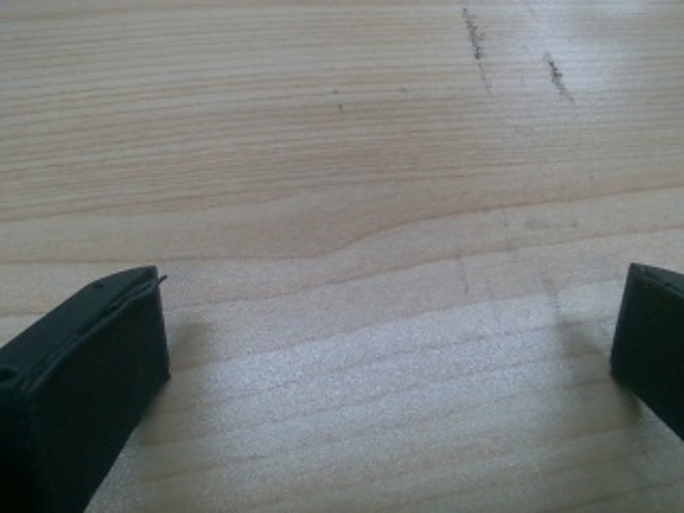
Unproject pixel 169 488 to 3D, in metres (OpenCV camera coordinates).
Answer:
(-0.036, 0.048, 0.096)

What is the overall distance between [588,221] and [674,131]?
0.04 meters

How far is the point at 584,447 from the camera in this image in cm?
10.0

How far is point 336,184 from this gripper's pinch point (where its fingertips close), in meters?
0.03

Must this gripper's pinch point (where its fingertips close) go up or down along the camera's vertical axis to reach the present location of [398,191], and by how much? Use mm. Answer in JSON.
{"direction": "up", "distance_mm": 25}

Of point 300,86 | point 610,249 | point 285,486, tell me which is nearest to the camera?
point 285,486

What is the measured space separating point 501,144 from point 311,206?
5.8cm

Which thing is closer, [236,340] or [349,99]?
[236,340]

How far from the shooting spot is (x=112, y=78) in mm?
141

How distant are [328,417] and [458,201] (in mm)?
65

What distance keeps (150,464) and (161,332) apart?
0.112ft

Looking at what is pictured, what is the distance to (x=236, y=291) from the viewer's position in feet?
0.37

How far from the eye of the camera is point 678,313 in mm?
76

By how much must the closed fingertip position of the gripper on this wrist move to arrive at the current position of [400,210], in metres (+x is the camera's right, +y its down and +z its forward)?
(0.006, -0.020, 0.010)

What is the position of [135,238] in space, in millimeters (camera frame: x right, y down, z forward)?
(-53, -5, 119)

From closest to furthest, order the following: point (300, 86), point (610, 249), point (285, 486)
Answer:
point (285, 486) < point (610, 249) < point (300, 86)

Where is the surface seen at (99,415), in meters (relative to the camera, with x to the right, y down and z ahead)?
(-0.035, 0.023, 0.066)

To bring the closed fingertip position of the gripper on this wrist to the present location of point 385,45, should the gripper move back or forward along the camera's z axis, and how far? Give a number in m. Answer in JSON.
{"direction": "forward", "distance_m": 0.034}

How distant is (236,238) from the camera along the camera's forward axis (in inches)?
4.72

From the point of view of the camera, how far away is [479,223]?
122mm

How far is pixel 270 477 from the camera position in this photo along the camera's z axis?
0.319 feet

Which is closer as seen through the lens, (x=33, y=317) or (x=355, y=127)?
(x=33, y=317)

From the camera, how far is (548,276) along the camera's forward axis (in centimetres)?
11.6

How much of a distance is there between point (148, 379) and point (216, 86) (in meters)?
0.09

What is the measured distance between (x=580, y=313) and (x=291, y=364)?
0.232 ft

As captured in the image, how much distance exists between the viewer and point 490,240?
12.0cm

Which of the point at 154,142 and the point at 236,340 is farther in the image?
the point at 154,142
